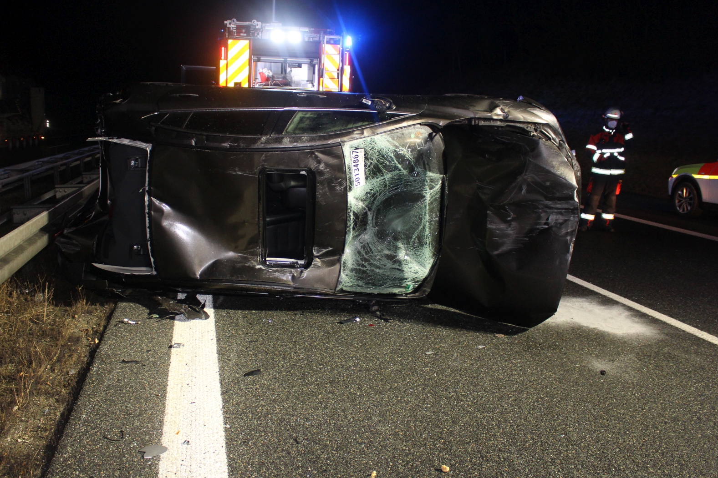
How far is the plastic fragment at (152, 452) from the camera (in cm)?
258.8
